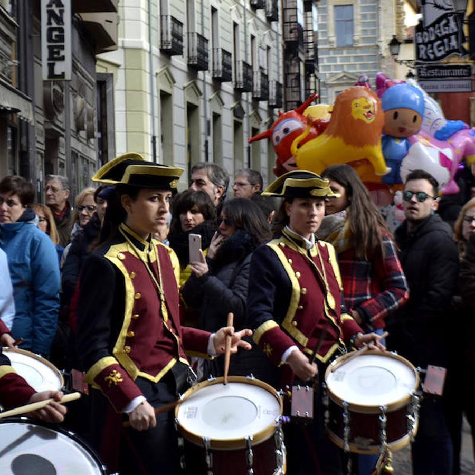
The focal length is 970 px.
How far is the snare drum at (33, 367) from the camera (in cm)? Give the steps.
Edges: (12, 348), (58, 390)
True size ≈ 28.4 cm
Size in the image = √((58 - 12)² + (390 - 348)²) = 62 px
Depth = focal length × true size / size in the image = 970 × 28.4 / 62 = 444.3 cm
